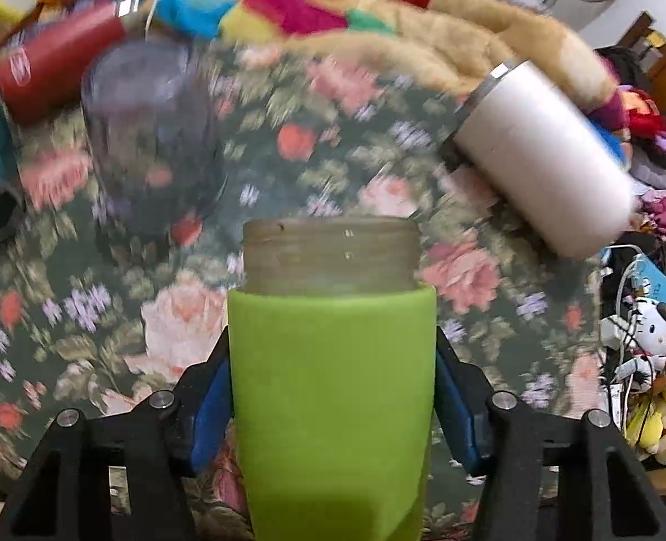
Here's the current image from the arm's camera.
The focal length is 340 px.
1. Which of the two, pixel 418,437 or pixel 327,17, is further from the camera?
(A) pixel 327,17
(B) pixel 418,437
(A)
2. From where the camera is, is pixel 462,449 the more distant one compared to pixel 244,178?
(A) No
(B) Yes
(A)
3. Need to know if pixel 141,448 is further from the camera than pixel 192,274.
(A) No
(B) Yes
(A)
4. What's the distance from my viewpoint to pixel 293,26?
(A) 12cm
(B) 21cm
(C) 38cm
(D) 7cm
(C)
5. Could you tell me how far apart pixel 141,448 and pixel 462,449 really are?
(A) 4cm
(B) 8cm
(B)
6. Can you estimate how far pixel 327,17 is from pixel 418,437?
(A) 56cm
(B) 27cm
(A)
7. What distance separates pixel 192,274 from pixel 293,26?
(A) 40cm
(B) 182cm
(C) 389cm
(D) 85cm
(A)
